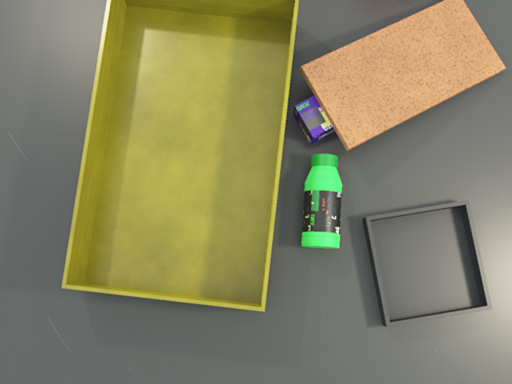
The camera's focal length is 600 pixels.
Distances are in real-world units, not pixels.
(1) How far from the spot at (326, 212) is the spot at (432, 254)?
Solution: ~13.9 cm.
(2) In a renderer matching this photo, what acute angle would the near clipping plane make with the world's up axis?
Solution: ~82°.
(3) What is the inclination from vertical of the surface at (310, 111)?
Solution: ~90°.
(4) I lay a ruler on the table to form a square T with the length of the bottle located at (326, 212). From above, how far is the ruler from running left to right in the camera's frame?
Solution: ~2°.
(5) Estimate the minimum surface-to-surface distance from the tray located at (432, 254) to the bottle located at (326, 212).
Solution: ~2.8 cm.
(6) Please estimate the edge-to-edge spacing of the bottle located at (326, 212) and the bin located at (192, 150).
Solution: ~3.1 cm.
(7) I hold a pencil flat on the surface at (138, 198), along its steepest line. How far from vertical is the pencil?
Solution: ~90°.
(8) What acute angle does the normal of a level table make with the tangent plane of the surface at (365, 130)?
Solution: ~79°.
